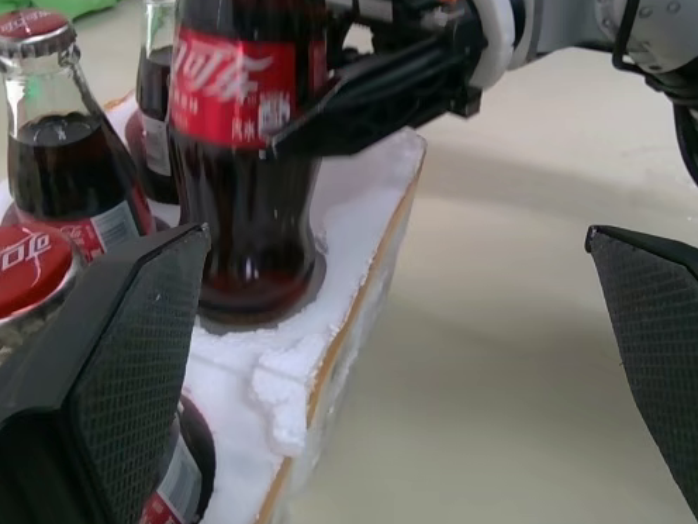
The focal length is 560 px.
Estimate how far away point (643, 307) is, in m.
0.084
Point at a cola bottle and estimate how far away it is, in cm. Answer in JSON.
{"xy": [251, 61], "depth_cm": 16.6}
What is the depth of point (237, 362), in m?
0.190
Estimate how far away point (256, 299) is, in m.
0.202
